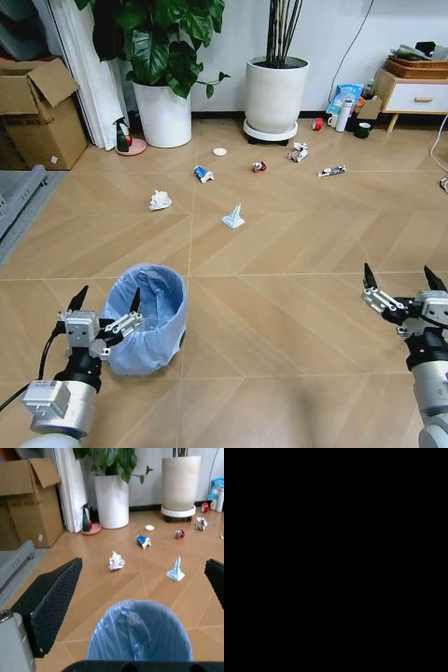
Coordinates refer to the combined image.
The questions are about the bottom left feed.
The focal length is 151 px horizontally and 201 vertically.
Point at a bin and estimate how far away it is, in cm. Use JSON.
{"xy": [139, 635], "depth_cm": 46.3}
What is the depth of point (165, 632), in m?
0.408
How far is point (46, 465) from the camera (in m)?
1.319
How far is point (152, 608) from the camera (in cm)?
42.2
